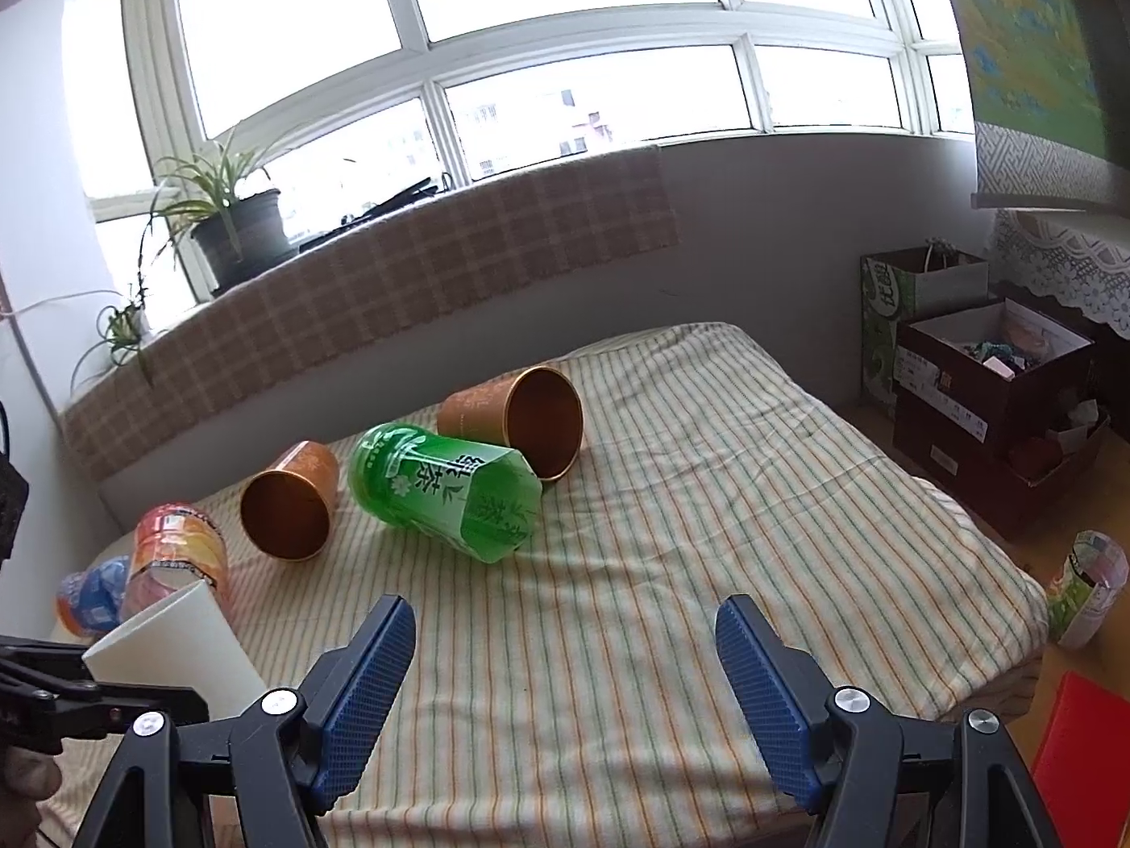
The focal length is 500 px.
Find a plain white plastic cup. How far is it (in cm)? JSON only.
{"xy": [179, 641], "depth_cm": 13.4}
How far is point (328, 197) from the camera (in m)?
1.081
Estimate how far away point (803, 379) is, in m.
0.679
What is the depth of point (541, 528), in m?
0.289
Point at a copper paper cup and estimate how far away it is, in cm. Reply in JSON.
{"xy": [533, 412], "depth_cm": 34.4}
